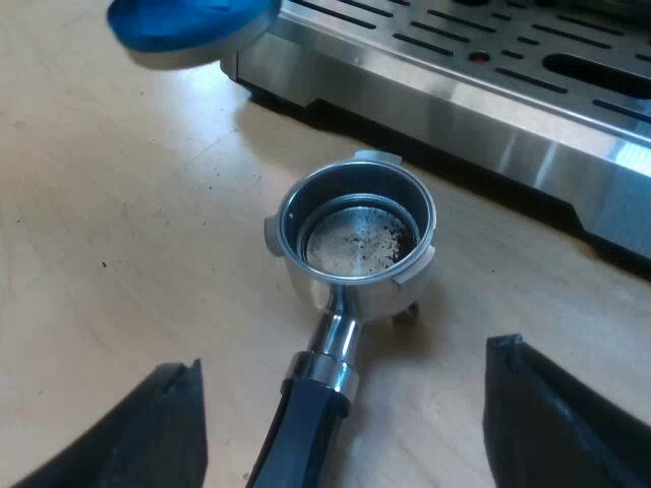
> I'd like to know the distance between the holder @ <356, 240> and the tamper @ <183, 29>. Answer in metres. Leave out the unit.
0.108
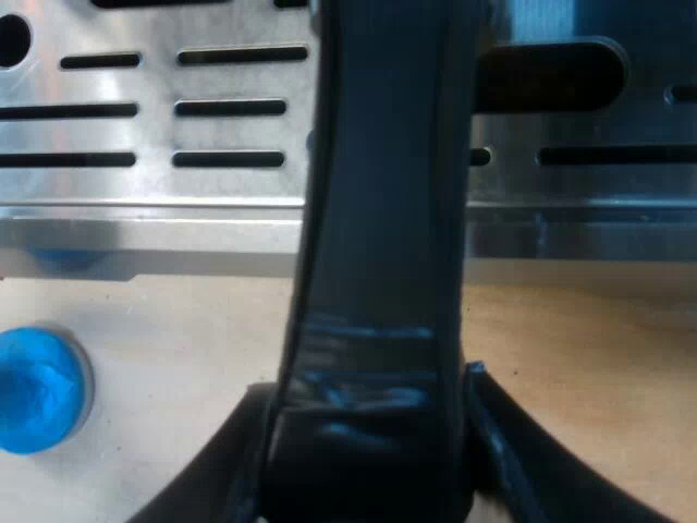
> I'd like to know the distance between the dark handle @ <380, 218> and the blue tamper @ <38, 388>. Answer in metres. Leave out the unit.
0.210
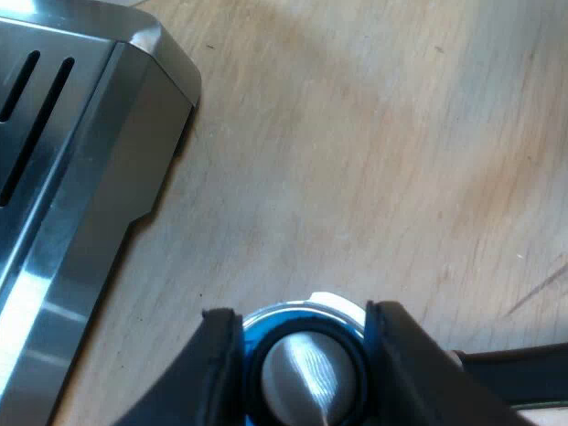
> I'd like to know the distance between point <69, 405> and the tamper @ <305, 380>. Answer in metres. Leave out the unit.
0.171
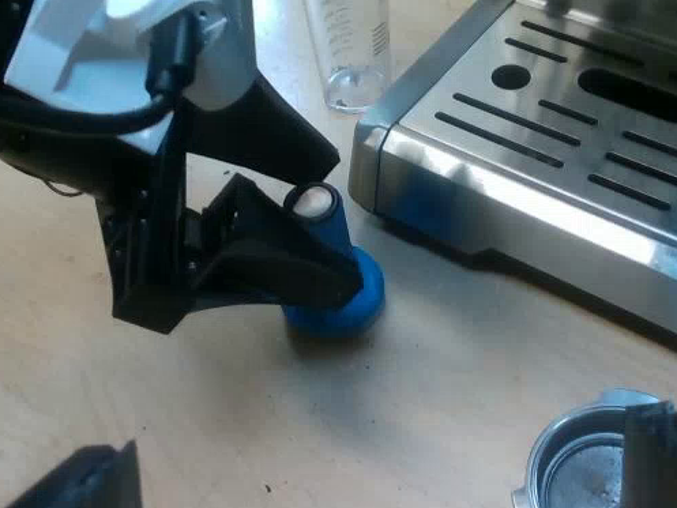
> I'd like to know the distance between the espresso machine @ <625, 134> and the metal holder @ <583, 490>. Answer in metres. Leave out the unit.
0.170
